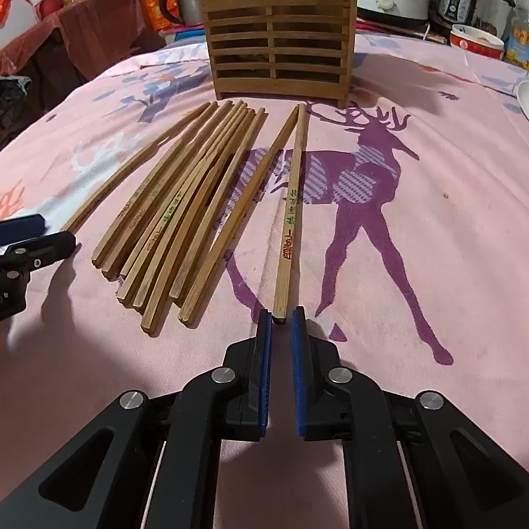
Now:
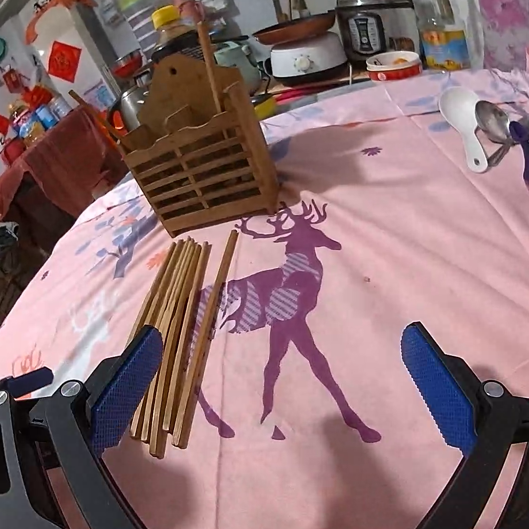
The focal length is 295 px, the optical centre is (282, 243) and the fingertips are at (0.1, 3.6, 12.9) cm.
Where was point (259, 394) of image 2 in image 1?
[317, 279]
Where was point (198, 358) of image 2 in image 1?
[237, 219]
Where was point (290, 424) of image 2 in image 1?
[353, 323]
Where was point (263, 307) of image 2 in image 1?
[330, 183]
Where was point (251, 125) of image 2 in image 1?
[353, 17]
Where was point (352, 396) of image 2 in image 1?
[427, 307]
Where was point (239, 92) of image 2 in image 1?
out of view
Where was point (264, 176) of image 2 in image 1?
[348, 67]
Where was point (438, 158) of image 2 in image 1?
[510, 130]
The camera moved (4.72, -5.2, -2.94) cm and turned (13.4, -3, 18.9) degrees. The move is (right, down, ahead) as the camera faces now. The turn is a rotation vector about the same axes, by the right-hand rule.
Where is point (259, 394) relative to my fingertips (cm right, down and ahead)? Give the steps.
In image 1: (317, 279)
Lens distortion: large, but it mostly cancels out here
Corrected for the turn = (317, 279) rotated by (-13.4, 3, -18.9) degrees = (357, 335)
Shift in x = 357 - 259 = 98 px
Pixels from centre = 357 - 282 = 75 px
Depth = (focal length * move right - pixels from centre * move ahead) / shift = (295 * 4.72 - 75 * (-2.94)) / 98 = (1392.4 - (-220.5)) / 98 = 1612.9 / 98 = 16.5 cm
Right of the camera: about -1.4 cm
Down from the camera: about 9.4 cm
From the fingertips = (right, down, depth) - fingertips = (-1.4, 9.4, 16.5) - (0.1, 3.6, 12.9) = (-1.5, 5.8, 3.6) cm
Between the fingers? no
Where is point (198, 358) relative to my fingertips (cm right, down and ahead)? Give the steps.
In image 1: (237, 219)
Lens distortion: too large to triangulate
Depth: about 19.5 cm
Right of the camera: about -6.1 cm
Down from the camera: about 8.3 cm
From the fingertips = (right, down, depth) - fingertips = (-6.1, 8.3, 19.5) - (0.1, 3.6, 12.9) = (-6.2, 4.7, 6.6) cm
Between the fingers? no
